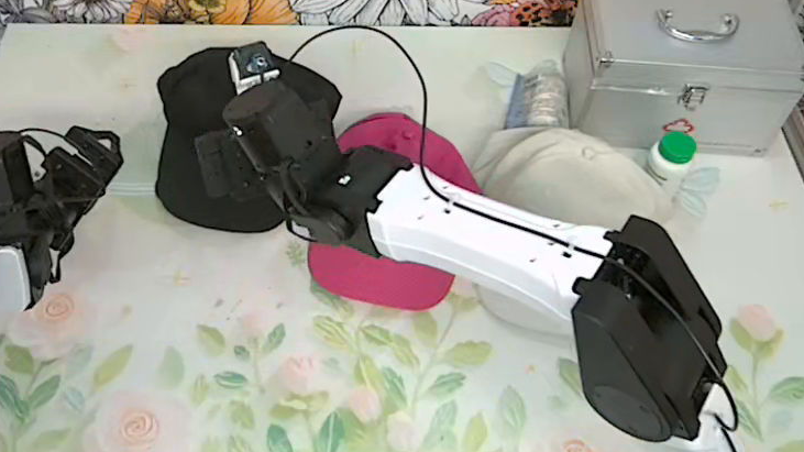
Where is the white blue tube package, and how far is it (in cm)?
(539, 98), 113.5 cm
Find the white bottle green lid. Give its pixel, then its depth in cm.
(674, 153), 98.2 cm
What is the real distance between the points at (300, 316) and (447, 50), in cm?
50.2
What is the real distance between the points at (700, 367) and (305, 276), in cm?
50.5
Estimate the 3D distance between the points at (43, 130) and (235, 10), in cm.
47.7
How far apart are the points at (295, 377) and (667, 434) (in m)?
0.446
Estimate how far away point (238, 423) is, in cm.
87.4
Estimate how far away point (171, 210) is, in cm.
101.2
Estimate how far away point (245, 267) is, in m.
0.996
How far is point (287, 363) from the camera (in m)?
0.915
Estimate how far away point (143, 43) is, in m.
1.241
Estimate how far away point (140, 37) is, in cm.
123.3
